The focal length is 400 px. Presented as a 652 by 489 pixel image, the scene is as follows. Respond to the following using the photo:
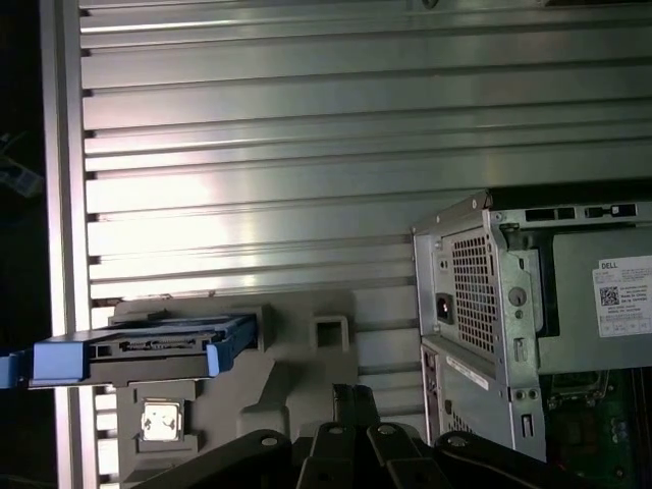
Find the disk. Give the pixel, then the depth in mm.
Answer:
[144, 351], 215 mm

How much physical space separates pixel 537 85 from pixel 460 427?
0.33m

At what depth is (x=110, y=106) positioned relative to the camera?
378mm

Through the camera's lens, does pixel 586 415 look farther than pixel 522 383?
Yes

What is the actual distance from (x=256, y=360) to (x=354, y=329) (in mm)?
92

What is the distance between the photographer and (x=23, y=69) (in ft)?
3.94

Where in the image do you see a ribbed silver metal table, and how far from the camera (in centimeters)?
(307, 133), 38.1 centimeters

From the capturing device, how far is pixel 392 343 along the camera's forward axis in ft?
1.22

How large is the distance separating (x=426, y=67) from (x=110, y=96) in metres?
0.30

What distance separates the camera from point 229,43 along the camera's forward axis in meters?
0.38

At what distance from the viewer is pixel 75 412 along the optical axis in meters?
0.36

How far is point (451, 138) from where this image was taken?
38.5cm

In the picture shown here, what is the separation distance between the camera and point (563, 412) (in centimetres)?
35.3

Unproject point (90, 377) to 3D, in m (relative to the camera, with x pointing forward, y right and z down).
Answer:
(0.214, -0.127, 0.068)

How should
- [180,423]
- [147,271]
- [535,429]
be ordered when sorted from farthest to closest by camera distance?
[147,271], [180,423], [535,429]

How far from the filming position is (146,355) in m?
0.21

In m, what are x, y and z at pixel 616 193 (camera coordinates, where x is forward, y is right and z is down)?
(0.212, 0.155, -0.030)

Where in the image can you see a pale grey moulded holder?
(307, 357)

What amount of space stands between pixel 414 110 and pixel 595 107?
18.0 centimetres

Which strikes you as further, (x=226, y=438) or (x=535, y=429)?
(x=226, y=438)
